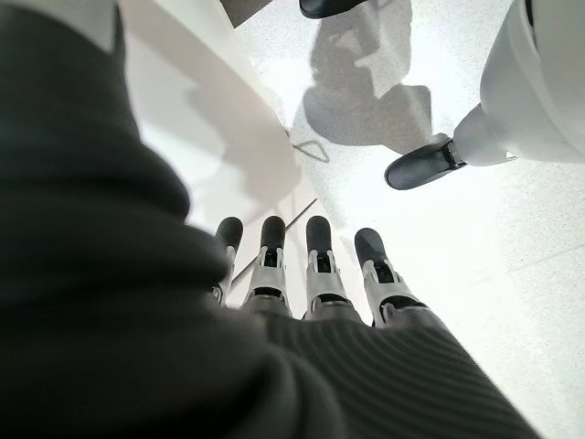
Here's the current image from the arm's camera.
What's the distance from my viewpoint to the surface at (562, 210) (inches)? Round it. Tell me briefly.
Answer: That's 19 in.
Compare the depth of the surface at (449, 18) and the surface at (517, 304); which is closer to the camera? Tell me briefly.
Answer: Closer: the surface at (449, 18)
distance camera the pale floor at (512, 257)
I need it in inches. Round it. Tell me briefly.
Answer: About 20 in from the camera.
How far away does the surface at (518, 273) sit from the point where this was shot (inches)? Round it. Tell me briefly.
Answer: I'd estimate 20 in.
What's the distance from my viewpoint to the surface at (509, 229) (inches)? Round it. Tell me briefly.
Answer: 20 in from the camera.
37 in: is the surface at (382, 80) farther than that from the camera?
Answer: no
